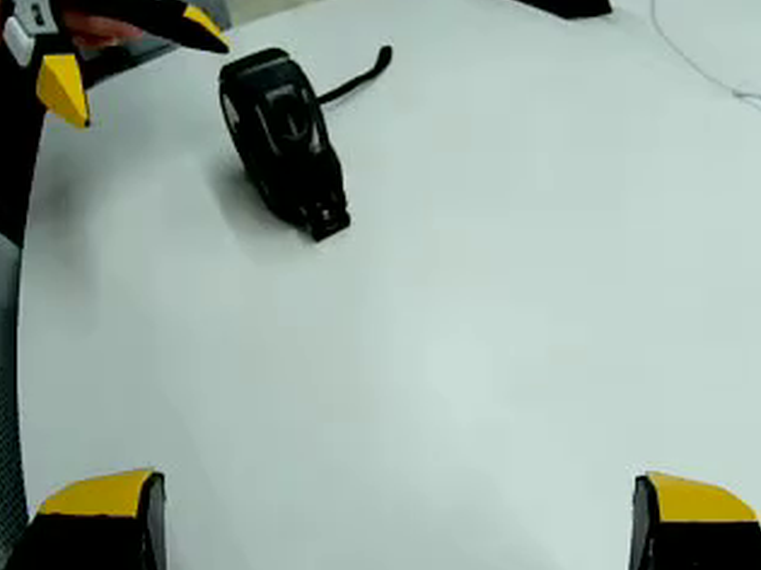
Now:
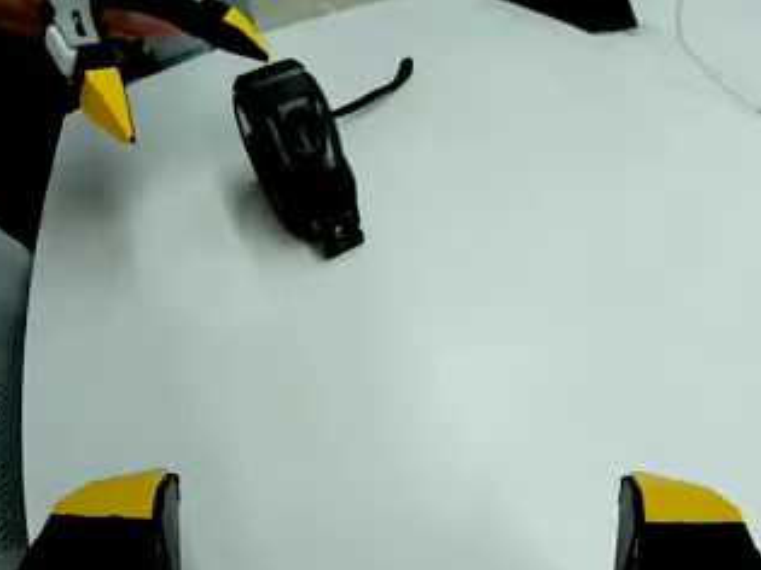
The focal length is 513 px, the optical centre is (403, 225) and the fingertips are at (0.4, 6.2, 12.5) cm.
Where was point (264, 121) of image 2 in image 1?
[252, 110]
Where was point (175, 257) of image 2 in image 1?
[161, 246]
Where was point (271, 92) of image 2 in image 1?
[258, 81]
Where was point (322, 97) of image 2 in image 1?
[308, 85]
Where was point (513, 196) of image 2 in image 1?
[494, 180]
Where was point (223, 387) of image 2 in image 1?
[215, 374]
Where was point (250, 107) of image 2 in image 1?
[237, 96]
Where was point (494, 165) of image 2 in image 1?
[474, 149]
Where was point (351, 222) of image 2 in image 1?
[339, 206]
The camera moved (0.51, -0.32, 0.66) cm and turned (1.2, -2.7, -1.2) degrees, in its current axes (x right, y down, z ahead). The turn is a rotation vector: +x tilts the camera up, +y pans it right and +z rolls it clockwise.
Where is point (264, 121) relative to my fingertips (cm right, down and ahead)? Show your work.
Match in image 1: (252, 110)
Lens distortion: too large to triangulate
Estimated depth ≈ 25.6 cm
Right of the camera ≈ -7.2 cm
Down from the camera ≈ -5.4 cm
From the fingertips = (right, down, depth) - fingertips = (-7.2, -5.4, 25.6) - (0.4, 6.2, 12.5) = (-7.6, -11.6, 13.1) cm
Would closing now pinch that exact spot? no
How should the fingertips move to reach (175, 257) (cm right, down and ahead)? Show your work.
Match in image 1: (161, 246)
Lens distortion: too large to triangulate
Estimated depth ≈ 28.9 cm
Right of the camera ≈ -13.8 cm
Down from the camera ≈ 1.9 cm
From the fingertips = (right, down, depth) - fingertips = (-13.8, 1.9, 28.9) - (0.4, 6.2, 12.5) = (-14.2, -4.3, 16.4) cm
Would closing now pinch that exact spot? no
